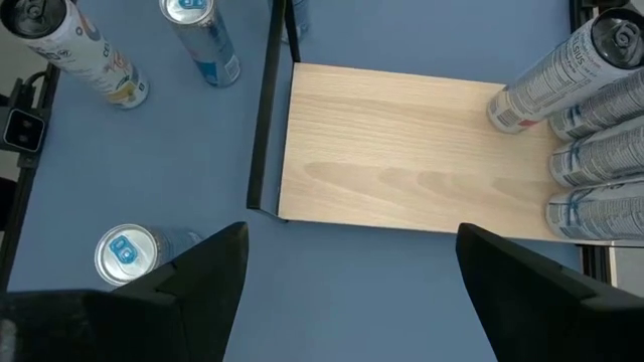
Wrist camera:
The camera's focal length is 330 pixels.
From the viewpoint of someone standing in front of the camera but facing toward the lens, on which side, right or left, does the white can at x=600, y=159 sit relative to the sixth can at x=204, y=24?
left
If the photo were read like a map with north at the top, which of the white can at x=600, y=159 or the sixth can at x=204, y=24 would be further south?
the white can
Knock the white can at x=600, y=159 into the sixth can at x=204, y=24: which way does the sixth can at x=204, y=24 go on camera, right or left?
left
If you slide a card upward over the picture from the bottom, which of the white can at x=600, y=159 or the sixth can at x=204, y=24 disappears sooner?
the white can
